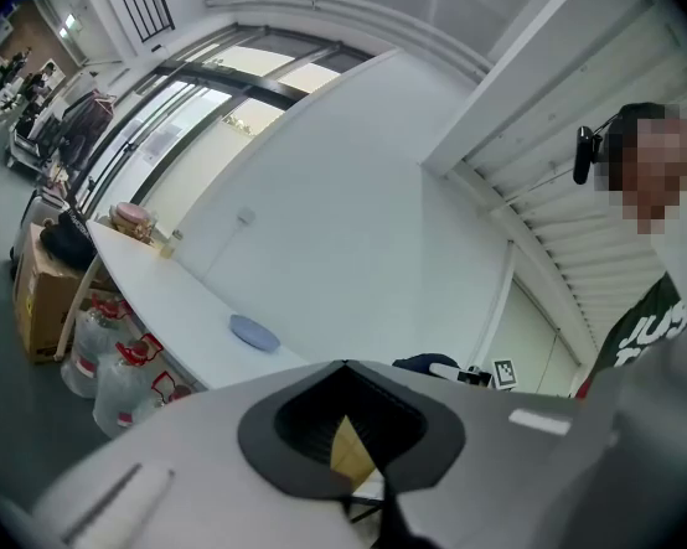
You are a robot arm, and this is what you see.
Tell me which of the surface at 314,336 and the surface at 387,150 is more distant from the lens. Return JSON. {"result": "surface at 387,150"}
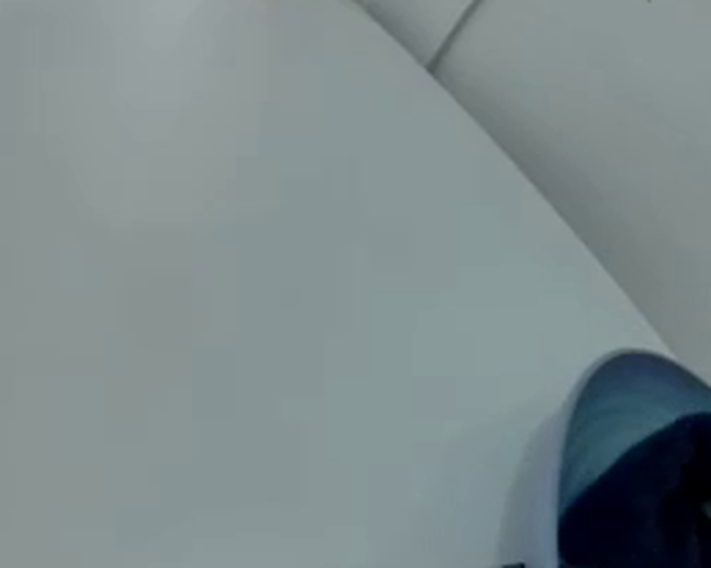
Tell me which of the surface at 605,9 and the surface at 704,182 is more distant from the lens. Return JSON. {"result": "surface at 605,9"}
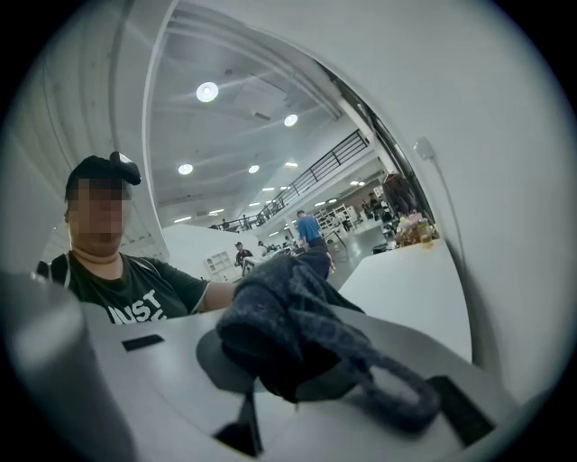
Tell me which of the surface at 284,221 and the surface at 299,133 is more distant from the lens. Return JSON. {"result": "surface at 284,221"}
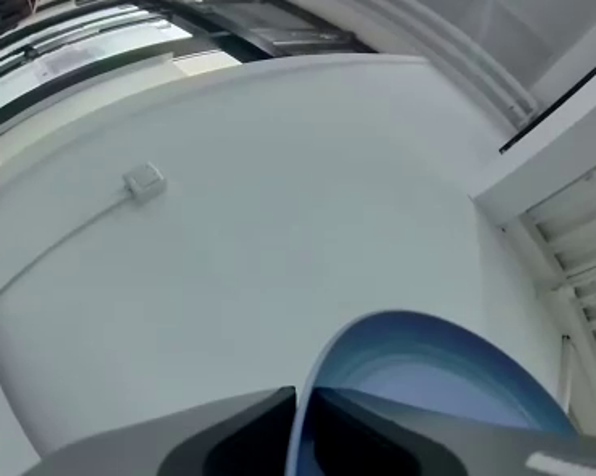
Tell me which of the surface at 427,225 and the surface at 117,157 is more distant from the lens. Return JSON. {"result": "surface at 427,225"}
